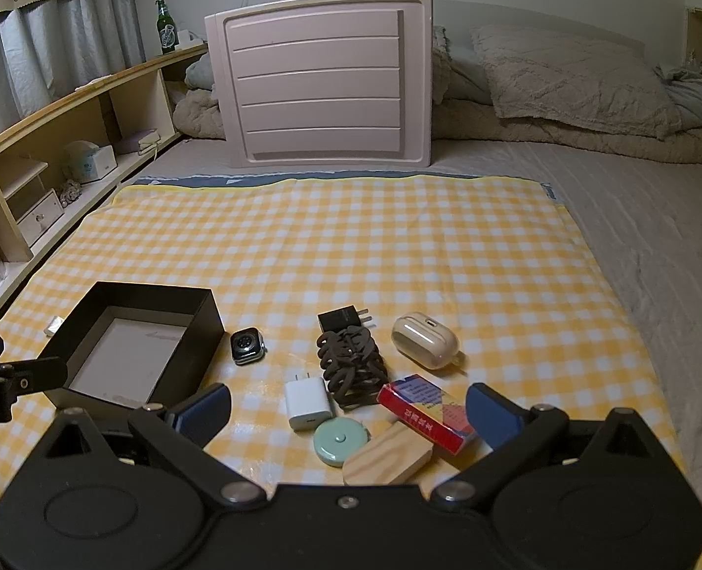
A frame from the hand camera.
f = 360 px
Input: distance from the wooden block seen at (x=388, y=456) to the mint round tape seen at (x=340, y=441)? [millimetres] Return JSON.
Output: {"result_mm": 50}
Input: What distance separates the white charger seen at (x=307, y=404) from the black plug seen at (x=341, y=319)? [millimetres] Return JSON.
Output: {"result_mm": 119}
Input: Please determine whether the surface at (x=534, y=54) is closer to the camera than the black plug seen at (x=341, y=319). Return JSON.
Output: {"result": false}
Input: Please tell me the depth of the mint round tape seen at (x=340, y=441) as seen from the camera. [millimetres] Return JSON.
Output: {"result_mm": 313}
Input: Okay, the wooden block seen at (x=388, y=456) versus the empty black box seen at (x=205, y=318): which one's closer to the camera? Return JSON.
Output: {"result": "wooden block"}
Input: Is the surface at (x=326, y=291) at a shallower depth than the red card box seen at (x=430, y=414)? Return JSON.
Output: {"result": false}
